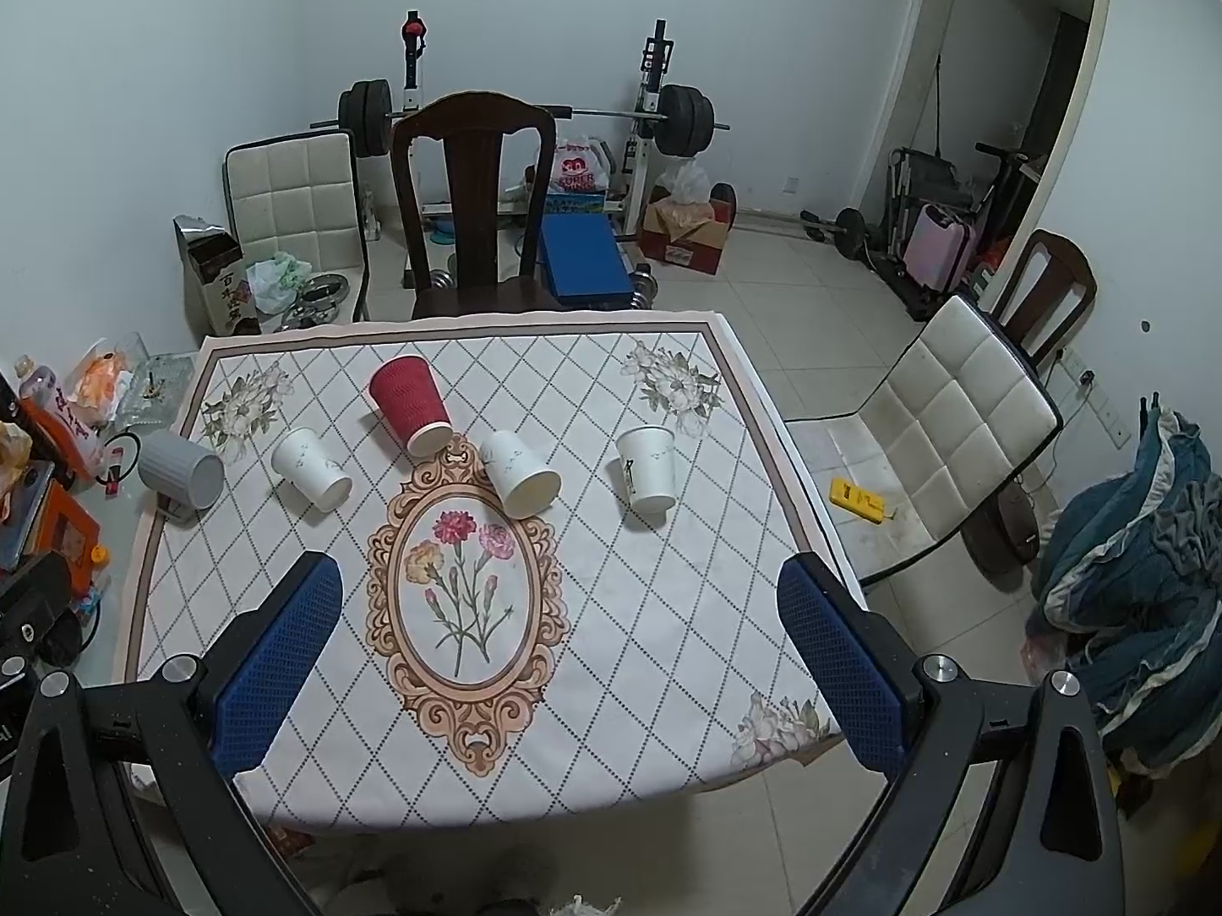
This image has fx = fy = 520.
Q: Would a 77 mm slot accommodate the white paper cup at (528,487) widthwise? Return JSON.
A: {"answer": true}
Q: How big is the white paper cup at (528,487) along its longest side, in millimeters? A rough figure will do. Return JSON.
A: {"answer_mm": 103}
Q: Work out how long the red cup at (401,387) is. Measure in millimeters. A rough figure will do. Return JSON.
A: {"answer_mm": 131}
